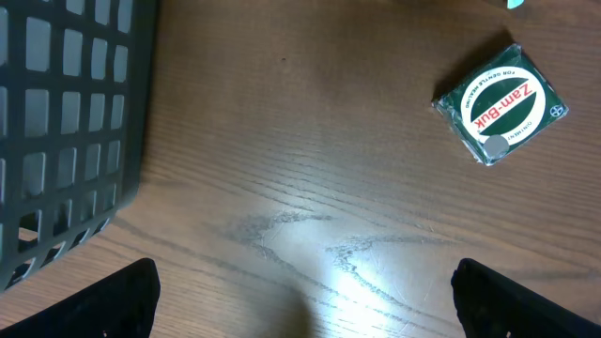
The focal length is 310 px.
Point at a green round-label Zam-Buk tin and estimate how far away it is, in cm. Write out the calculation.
Position in the image: (503, 104)
Edges: (476, 72), (526, 141)
Apparent size = sqrt((526 - 476)^2 + (141 - 72)^2) = 85 px
True size ≈ 6.1 cm
Depth = focal length * true size / apparent size = 310 * 6.1 / 85 = 22.2 cm
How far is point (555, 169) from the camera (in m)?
0.238
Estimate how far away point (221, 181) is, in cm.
28.8
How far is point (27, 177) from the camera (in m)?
0.167
